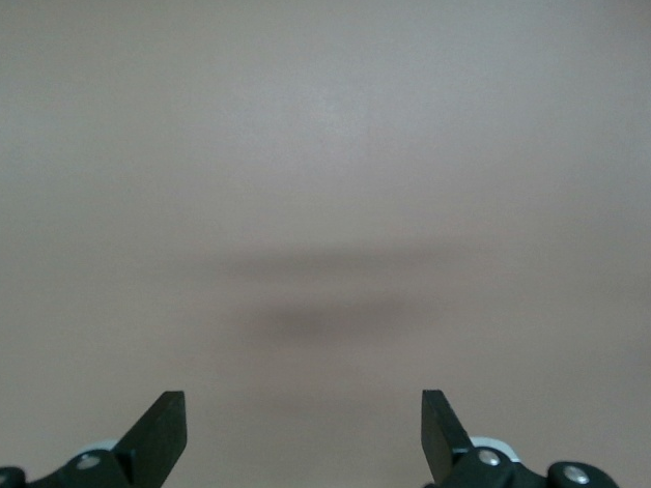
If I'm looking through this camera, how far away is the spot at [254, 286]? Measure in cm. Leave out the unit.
55.1
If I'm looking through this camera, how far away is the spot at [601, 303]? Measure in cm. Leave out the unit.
54.6
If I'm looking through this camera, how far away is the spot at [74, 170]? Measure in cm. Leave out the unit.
52.7
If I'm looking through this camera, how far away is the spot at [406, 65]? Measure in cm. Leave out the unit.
49.7
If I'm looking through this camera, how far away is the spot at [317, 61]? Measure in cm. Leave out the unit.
49.7
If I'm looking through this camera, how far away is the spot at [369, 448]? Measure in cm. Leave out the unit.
58.9
